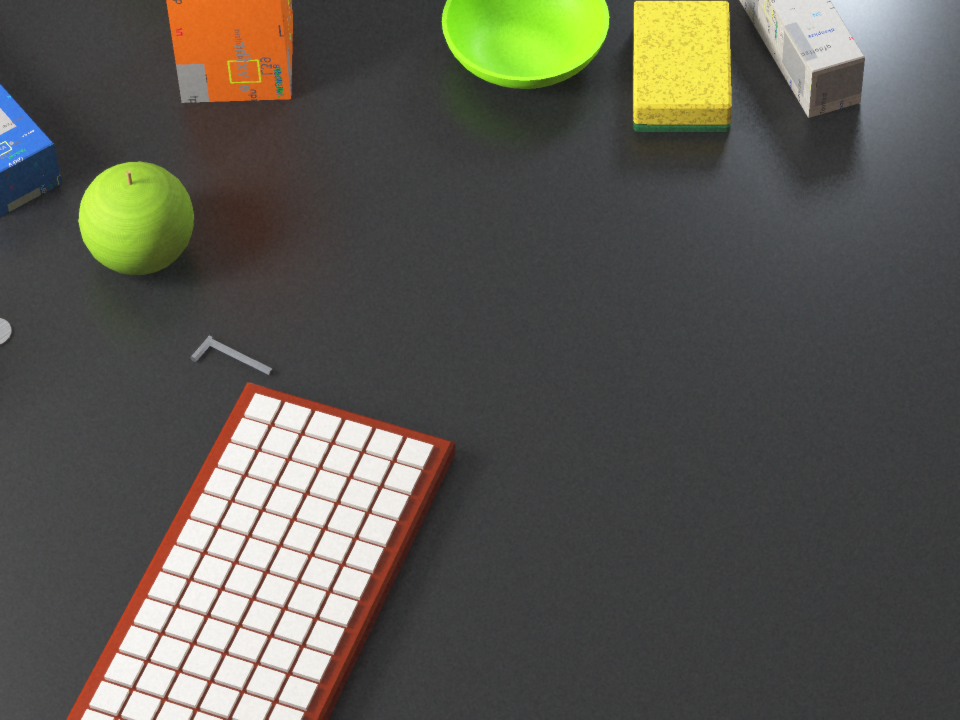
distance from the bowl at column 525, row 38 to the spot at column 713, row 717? 52 cm
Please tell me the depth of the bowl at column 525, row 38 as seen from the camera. 200 cm
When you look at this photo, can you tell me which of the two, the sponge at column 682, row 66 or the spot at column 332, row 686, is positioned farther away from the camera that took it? the sponge at column 682, row 66
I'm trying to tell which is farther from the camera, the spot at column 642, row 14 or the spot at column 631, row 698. the spot at column 642, row 14
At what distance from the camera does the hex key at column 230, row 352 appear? 185 cm
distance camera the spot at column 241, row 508 176 cm
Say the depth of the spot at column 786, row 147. 194 cm
